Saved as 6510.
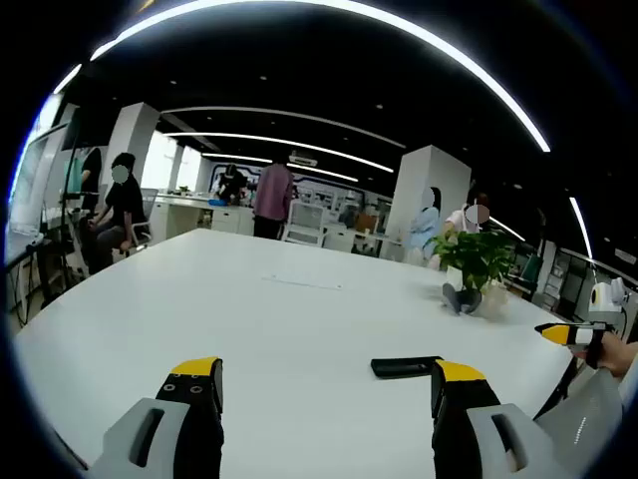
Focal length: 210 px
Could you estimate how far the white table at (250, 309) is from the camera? about 40 cm
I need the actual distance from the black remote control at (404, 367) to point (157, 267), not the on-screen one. about 65 cm
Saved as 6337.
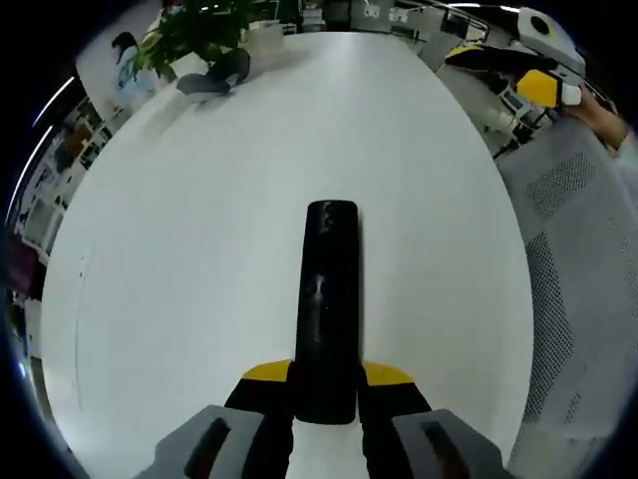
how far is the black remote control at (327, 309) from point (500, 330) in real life about 16 cm
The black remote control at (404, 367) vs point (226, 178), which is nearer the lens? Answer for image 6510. the black remote control at (404, 367)
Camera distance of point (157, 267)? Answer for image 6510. about 45 cm
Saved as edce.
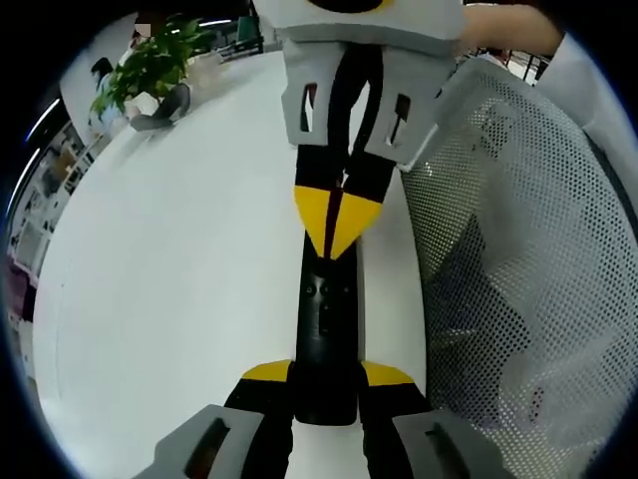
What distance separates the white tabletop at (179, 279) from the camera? about 16 cm
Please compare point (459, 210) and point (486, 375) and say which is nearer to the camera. point (486, 375)
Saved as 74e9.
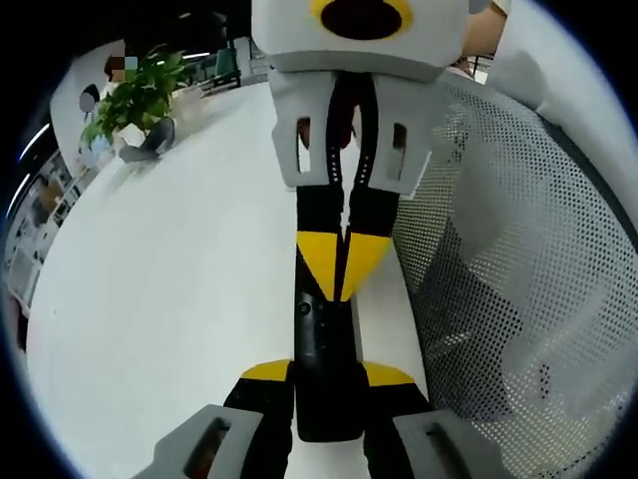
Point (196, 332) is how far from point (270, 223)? about 13 cm
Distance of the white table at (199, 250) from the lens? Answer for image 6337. about 17 cm
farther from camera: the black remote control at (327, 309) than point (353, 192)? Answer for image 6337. no
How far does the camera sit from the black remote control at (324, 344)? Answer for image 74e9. about 13 cm
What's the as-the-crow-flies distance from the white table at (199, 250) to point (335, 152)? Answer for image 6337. about 17 cm
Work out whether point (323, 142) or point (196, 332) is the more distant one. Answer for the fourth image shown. point (196, 332)
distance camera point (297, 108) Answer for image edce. about 9 cm
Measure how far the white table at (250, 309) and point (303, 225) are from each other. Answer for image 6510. about 197 cm
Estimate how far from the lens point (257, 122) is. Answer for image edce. about 27 cm
